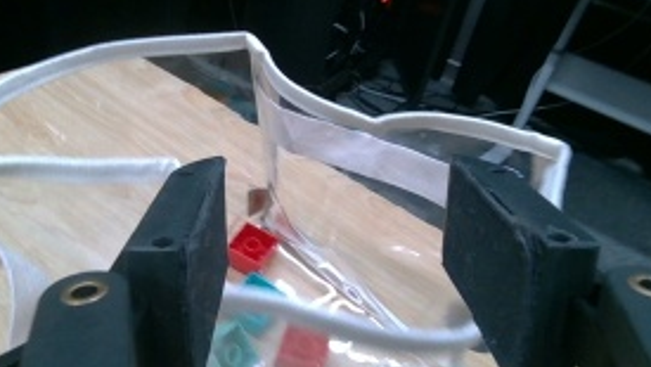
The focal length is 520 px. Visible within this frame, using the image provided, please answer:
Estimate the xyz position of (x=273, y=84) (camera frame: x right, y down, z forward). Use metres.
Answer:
(-0.028, -0.052, 0.268)

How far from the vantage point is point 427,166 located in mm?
311

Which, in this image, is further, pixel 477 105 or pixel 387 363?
pixel 477 105

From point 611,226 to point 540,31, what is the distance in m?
0.712

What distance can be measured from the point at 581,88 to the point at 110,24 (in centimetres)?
156.6

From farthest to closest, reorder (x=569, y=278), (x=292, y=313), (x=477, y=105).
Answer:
(x=477, y=105) > (x=292, y=313) > (x=569, y=278)

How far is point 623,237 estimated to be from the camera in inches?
65.14

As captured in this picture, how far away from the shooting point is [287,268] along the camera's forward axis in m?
0.423

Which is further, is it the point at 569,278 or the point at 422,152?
the point at 422,152

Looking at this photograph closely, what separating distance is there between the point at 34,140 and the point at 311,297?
306mm

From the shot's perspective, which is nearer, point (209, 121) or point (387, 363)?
point (387, 363)

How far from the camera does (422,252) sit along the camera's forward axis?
1.550 feet

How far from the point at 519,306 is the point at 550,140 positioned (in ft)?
0.655

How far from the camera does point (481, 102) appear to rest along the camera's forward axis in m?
2.128

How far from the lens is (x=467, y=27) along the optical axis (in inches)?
80.66

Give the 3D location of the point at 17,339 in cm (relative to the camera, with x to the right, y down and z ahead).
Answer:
(-13.0, 6.6, 21.2)

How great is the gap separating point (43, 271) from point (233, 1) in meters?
1.503

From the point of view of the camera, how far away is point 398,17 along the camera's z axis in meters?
2.026

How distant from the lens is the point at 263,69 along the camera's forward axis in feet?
0.896

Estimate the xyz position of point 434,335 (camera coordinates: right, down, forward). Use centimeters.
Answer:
(3.3, 4.6, 16.1)

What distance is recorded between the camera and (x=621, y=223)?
1713 millimetres

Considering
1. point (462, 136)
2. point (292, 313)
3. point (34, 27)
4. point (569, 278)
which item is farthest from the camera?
point (34, 27)

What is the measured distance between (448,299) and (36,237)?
0.322 m
